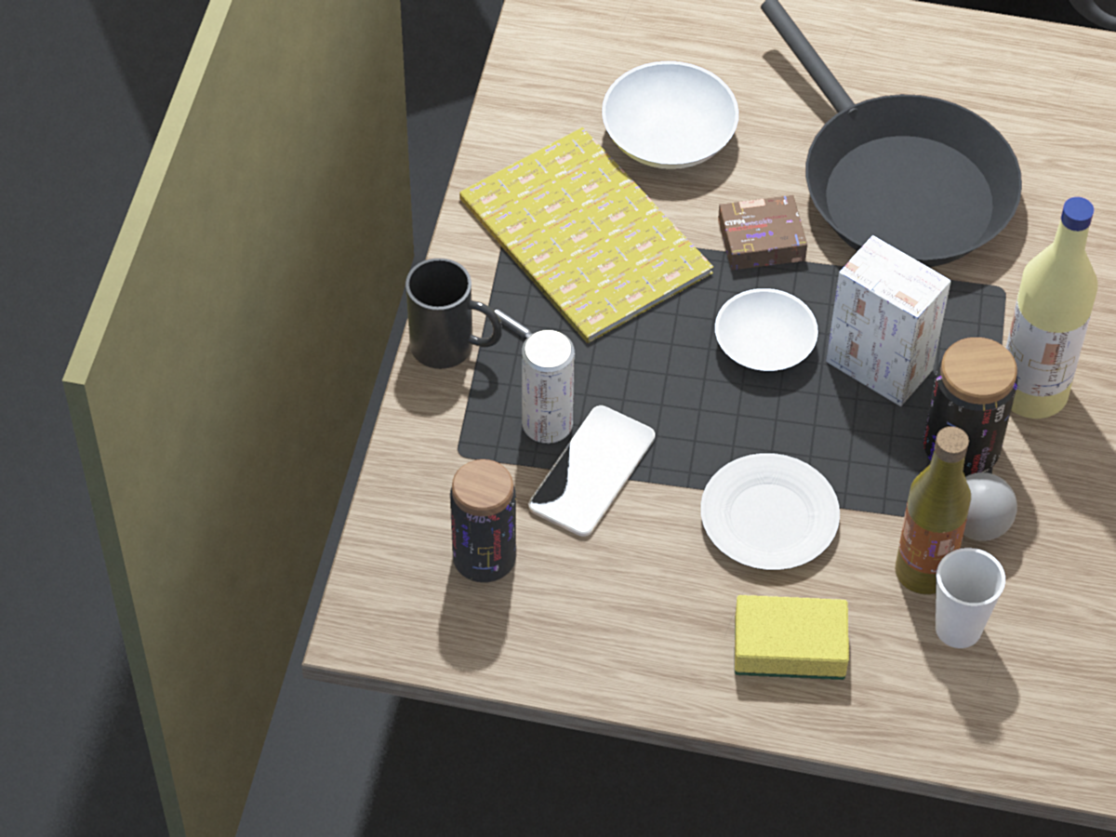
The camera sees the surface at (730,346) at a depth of 295cm.
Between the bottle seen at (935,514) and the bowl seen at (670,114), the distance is 69cm.
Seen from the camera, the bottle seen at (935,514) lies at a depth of 267cm.
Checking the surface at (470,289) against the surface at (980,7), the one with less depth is the surface at (470,289).
